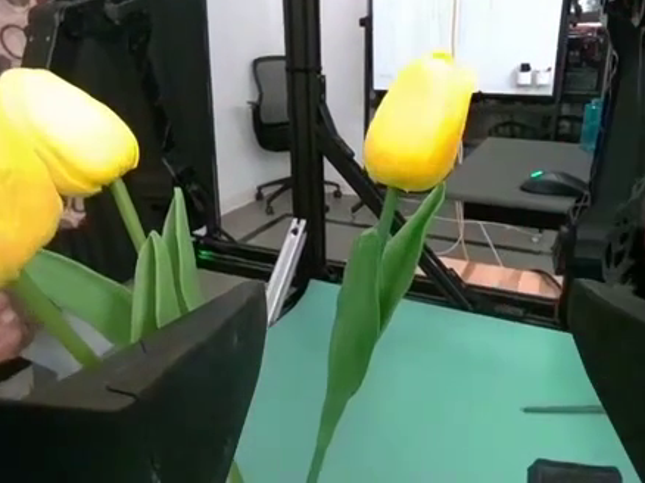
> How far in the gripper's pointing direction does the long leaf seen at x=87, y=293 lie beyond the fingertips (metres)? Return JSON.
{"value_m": 0.036}
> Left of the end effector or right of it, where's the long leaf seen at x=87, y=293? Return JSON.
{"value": "left"}
